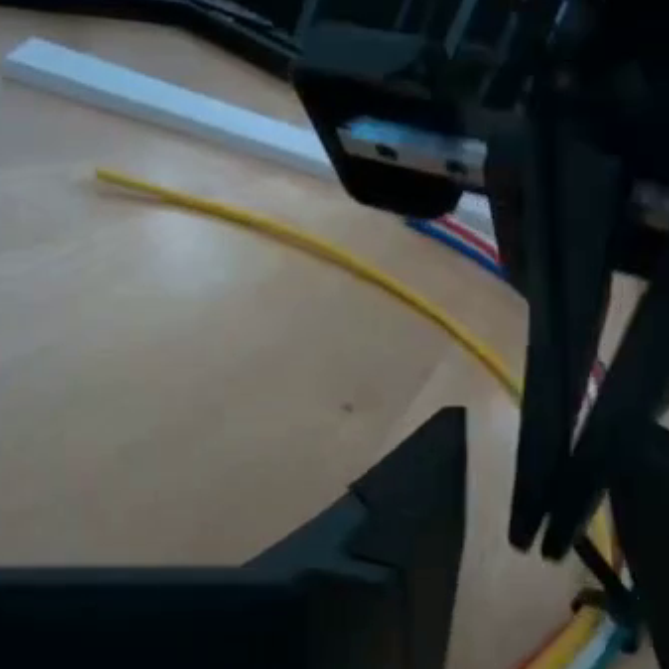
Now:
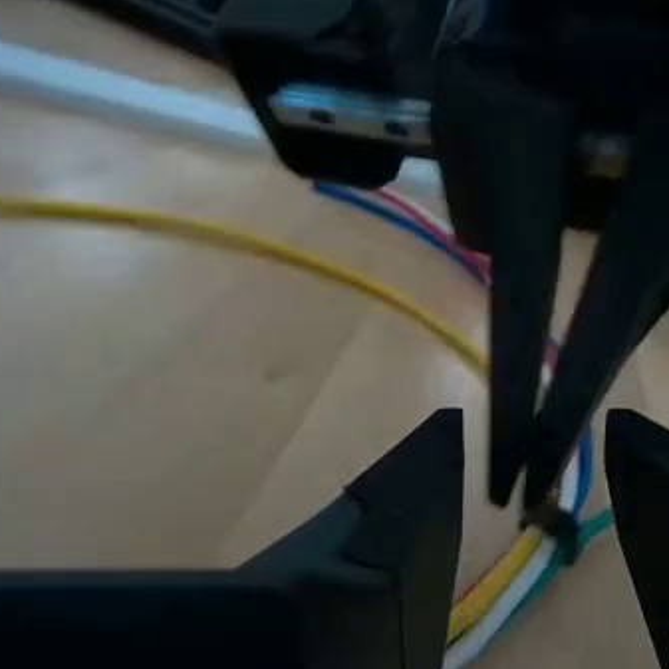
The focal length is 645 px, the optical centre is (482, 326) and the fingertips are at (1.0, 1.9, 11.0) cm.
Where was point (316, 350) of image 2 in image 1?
[391, 384]
